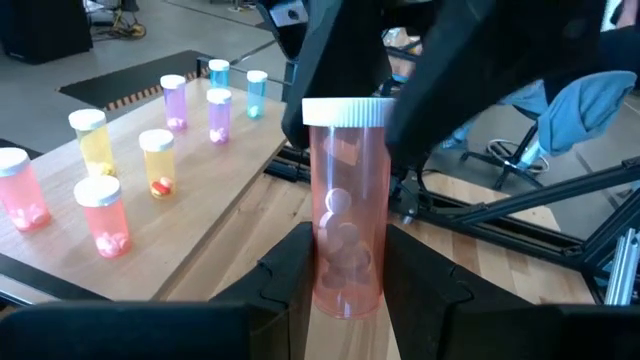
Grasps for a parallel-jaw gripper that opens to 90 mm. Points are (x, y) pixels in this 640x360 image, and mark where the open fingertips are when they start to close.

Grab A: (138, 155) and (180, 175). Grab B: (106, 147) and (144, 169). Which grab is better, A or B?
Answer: A

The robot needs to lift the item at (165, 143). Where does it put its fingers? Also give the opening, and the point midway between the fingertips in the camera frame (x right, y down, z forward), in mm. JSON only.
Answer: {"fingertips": [[130, 168], [188, 162]], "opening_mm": 49, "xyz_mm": [-148, -16, 296]}

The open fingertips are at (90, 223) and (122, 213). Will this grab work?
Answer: No

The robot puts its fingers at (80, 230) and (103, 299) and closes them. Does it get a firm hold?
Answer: No

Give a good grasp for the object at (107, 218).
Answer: [[66, 228], [142, 208]]

